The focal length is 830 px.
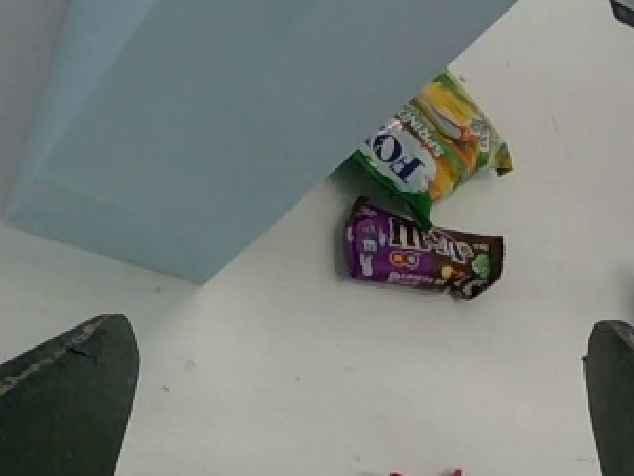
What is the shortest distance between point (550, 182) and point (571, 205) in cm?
2.9

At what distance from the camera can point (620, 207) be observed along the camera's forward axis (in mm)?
754

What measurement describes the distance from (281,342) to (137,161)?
15.5 cm

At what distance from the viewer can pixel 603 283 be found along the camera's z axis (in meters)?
0.688

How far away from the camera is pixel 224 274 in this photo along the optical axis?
19.21 inches

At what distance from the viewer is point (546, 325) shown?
0.624 m

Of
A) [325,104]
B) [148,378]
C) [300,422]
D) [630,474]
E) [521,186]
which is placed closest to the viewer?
[630,474]

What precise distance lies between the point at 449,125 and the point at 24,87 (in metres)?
0.287

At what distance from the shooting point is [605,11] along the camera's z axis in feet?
3.003

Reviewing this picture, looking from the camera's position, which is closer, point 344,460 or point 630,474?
point 630,474

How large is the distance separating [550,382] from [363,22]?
38.1 cm

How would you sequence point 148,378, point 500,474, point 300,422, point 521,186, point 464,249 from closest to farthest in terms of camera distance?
point 148,378
point 300,422
point 500,474
point 464,249
point 521,186

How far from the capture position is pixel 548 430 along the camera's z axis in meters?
0.575

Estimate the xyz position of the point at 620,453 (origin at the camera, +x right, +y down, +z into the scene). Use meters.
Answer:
(0.047, 0.033, 0.123)

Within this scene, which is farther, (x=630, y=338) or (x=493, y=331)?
(x=493, y=331)

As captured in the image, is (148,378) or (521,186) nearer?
(148,378)

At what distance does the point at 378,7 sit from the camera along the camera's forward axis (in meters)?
0.299

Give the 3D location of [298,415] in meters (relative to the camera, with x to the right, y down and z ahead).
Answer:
(-0.010, 0.101, 0.472)

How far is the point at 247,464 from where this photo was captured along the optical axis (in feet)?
1.456

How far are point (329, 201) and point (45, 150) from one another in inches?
8.57

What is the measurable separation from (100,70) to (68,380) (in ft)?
0.790

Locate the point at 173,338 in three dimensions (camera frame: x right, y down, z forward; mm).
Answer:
(-76, 54, 453)

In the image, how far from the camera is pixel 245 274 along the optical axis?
495 millimetres
